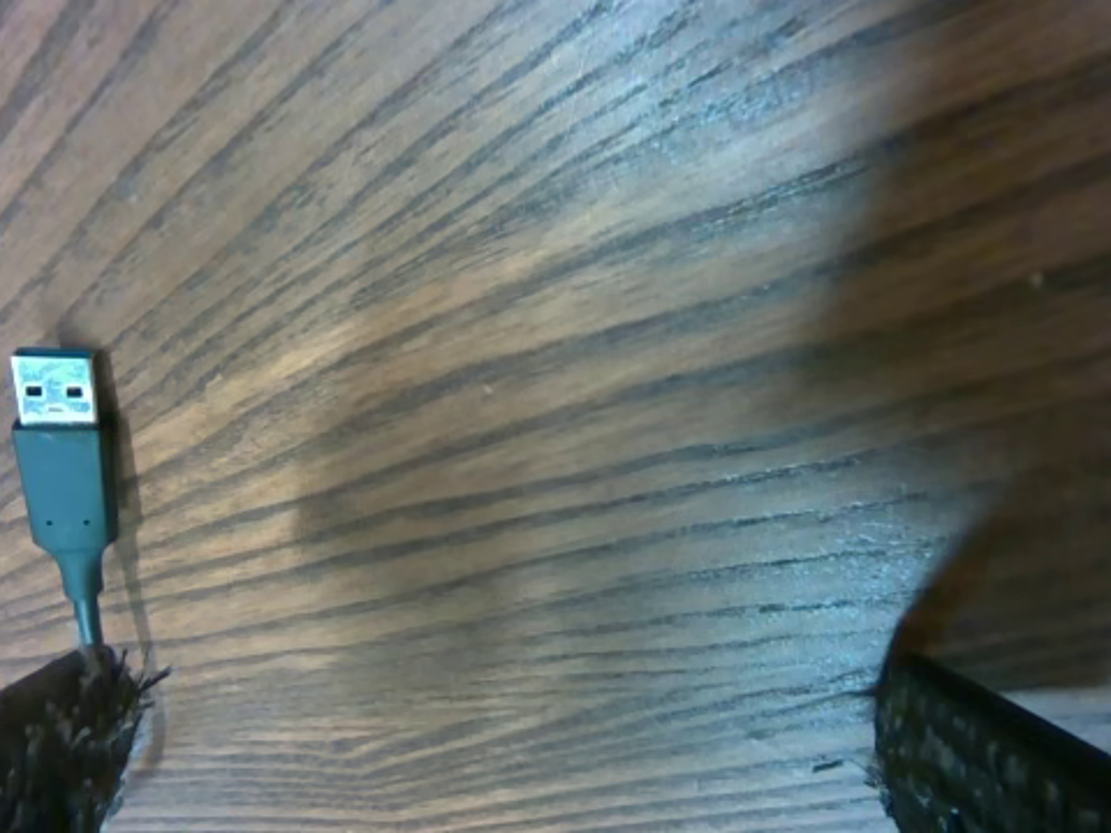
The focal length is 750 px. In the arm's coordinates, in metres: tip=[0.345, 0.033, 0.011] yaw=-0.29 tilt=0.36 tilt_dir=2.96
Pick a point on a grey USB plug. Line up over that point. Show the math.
Grey USB plug: pixel (63, 443)
Spot straight below the gripper: (566, 583)
Offset right in the image ≈ -0.092 m
Offset up in the image ≈ 0.009 m
Image right, in the arm's axes = (cos(yaw), sin(yaw)) = (cos(-0.29), sin(-0.29)) = (0.958, -0.286)
Image up, in the arm's axes = (-sin(yaw), cos(yaw)) = (0.286, 0.958)
Move = offset right · image right + offset up · image up = -0.092 · (0.958, -0.286) + 0.009 · (0.286, 0.958) = (-0.086, 0.035) m
Goal = tip + move = (0.345, 0.033) + (-0.086, 0.035) = (0.259, 0.068) m
Distance to move = √((-0.086)² + 0.035²) = 0.093 m
Lined up to begin with (within 0.02 m)? 0.093 ≥ 0.02, so no
